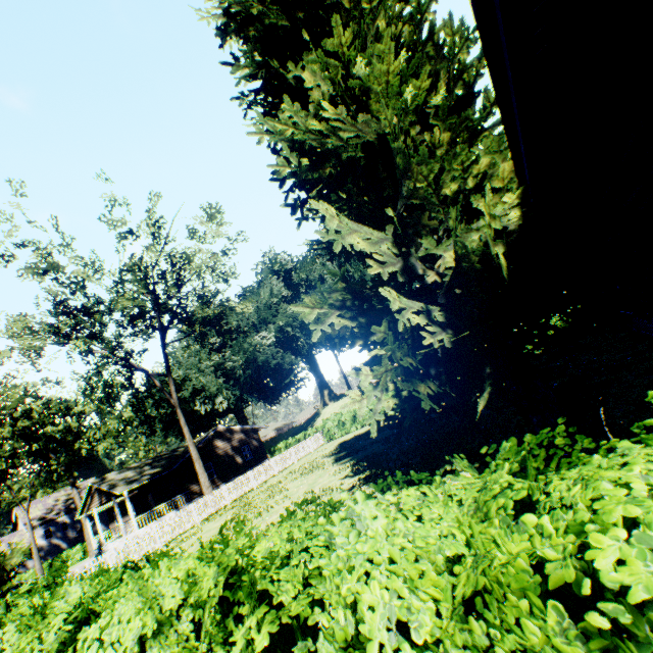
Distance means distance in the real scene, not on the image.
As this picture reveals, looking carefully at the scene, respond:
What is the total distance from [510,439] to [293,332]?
161 feet

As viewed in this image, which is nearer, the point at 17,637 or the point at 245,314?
the point at 17,637

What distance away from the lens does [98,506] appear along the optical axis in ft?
104

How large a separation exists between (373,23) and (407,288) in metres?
27.3

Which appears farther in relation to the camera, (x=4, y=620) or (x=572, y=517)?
(x=4, y=620)

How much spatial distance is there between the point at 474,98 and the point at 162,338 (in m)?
24.4

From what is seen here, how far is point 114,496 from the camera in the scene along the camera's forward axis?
28641mm

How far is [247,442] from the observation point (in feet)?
124

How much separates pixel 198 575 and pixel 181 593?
0.78 meters

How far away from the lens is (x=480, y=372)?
23.3 feet

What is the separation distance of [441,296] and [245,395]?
138 feet

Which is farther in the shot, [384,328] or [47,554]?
[47,554]

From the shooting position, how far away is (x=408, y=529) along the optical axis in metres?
1.62

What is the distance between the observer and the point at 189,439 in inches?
987

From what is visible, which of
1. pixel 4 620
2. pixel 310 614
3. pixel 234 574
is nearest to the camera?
pixel 310 614

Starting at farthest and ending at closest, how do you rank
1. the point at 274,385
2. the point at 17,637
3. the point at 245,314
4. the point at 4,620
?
the point at 245,314, the point at 274,385, the point at 4,620, the point at 17,637

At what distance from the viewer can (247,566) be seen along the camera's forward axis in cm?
215

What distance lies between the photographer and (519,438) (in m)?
8.34

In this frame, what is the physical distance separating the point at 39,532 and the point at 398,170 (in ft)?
234

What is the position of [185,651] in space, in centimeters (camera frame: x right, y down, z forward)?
(-120, 276, 277)

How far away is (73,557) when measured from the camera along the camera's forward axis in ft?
134

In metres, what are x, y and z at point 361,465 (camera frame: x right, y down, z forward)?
(1.56, 6.16, 14.44)

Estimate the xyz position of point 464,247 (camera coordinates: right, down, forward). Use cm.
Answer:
(233, -133, 550)
